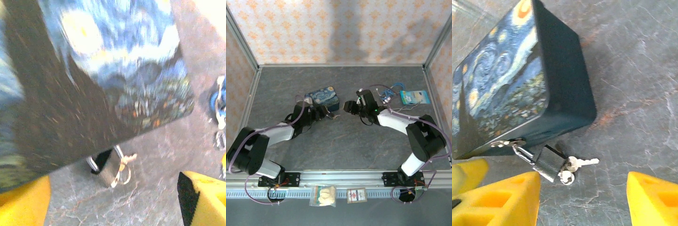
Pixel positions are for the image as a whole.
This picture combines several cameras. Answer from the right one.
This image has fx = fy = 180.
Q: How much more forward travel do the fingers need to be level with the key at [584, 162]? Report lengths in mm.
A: 84 millimeters
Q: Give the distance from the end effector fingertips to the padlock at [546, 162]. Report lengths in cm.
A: 11.7 centimeters
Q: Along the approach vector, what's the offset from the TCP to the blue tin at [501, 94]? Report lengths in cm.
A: 9.6 centimeters
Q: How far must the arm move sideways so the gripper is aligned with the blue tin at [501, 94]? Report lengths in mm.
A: 79 millimeters to the left
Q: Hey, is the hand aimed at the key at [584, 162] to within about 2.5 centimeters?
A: no
